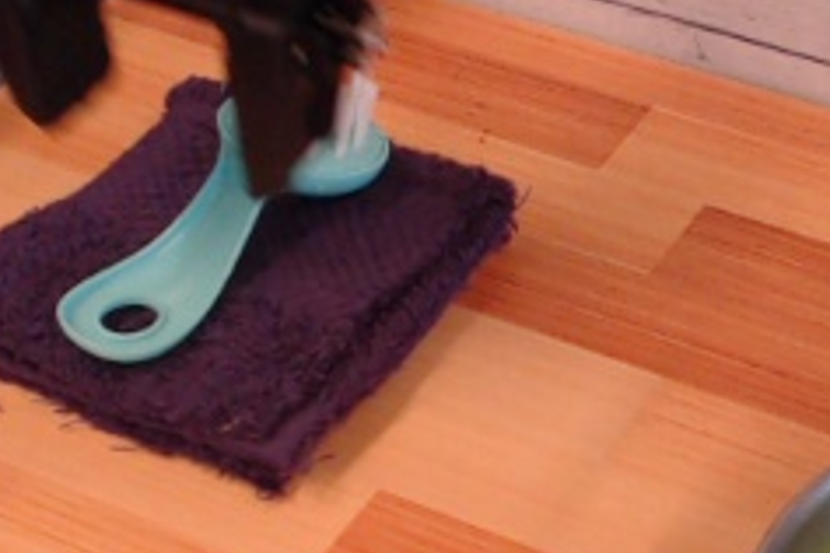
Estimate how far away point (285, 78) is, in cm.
42.0
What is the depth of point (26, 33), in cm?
44.7
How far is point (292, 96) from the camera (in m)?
0.42
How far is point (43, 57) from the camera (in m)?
0.46
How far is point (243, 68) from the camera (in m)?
0.42
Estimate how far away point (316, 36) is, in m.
0.42
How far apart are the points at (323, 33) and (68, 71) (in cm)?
7.9
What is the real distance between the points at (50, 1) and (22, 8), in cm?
1.0
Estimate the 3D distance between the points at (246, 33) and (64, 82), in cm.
7.2
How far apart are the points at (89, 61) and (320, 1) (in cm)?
8.0
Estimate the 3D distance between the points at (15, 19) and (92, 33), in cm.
2.9
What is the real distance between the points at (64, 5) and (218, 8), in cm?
5.0
